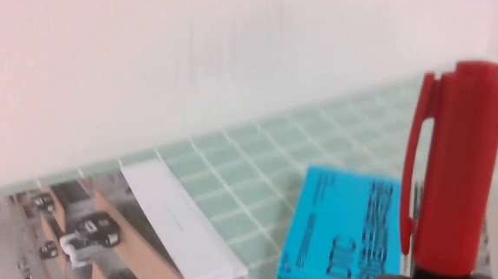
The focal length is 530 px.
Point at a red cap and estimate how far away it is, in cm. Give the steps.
Location: (456, 168)
Endpoints: (428, 271), (470, 60)
Size in pixels = √((470 − 428)² + (271 − 60)²) = 215 px
Real size ≈ 4.2 cm
Distance = focal length × real size / size in pixels = 530 × 4.2 / 215 = 10.4 cm
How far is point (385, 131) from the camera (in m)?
0.71
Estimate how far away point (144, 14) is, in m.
0.57
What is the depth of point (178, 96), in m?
0.65
